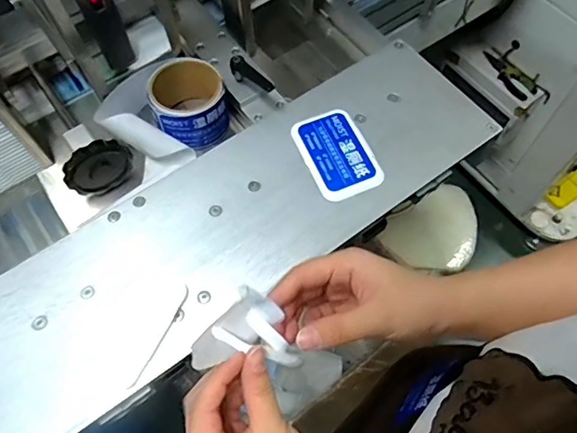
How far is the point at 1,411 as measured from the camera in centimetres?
43.8

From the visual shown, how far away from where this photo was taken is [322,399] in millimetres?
982

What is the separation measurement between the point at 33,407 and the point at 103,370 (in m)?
0.07

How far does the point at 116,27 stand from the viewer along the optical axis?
2.009ft

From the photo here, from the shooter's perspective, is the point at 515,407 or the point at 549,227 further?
the point at 549,227

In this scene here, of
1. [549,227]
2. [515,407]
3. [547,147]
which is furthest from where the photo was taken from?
[549,227]

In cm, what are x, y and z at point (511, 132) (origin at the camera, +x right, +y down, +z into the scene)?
(53.7, -20.1, 115.1)

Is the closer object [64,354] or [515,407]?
[515,407]

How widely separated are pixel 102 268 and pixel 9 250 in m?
0.14

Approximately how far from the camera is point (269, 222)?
512 millimetres

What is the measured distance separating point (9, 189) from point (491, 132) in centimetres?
57.3

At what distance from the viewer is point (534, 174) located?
1.30 m

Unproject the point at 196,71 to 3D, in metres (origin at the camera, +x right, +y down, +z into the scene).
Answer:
(-0.112, -0.177, 0.600)

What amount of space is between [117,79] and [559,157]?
1085 millimetres

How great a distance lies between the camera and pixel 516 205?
1.39 meters

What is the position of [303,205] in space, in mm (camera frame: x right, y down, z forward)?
(17, -11, 516)

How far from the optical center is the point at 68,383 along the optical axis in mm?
445

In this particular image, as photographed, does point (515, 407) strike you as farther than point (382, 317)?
No

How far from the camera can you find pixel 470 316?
339 mm

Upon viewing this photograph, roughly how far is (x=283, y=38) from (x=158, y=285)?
0.40 metres

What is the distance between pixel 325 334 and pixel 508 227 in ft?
4.35

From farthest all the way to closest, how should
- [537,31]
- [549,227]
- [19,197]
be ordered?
[549,227], [537,31], [19,197]

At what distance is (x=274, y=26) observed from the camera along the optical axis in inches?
27.28
